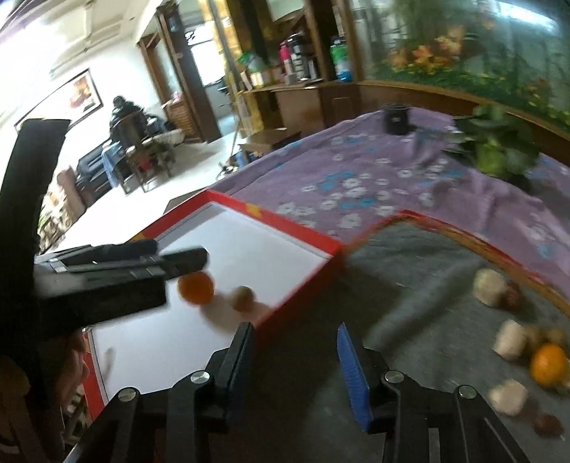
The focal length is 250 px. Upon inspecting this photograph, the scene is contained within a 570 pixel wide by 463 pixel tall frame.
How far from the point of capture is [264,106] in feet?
6.759

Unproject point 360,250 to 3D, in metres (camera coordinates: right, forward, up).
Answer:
(0.075, 0.244, -0.018)

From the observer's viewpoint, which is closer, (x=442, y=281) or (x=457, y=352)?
(x=457, y=352)

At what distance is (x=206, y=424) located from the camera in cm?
5.7

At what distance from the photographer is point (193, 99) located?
322.1 centimetres

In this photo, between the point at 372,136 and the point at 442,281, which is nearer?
the point at 442,281

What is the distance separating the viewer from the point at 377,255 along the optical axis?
0.767 feet

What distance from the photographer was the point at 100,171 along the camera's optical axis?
11.147ft

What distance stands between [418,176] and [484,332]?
0.255 m

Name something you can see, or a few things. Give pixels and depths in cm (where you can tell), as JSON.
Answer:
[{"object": "tan fruit", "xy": [242, 296], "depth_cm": 21.0}, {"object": "box", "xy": [306, 231], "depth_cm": 24.7}, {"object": "grey mat", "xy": [412, 270], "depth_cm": 21.0}, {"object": "black cup", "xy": [397, 119], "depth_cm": 45.3}, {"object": "potted green plant", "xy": [498, 148]}]

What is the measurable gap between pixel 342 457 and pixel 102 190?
4.634 meters

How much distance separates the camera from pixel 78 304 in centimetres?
7.6

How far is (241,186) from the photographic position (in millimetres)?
424

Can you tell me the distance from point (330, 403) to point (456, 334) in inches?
4.45

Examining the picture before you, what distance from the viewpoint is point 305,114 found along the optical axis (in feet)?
5.151

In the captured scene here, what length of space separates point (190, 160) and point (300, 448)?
11.501 ft

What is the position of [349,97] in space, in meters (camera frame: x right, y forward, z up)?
(0.382, 1.358, 0.836)

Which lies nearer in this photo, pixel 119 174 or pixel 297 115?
pixel 297 115
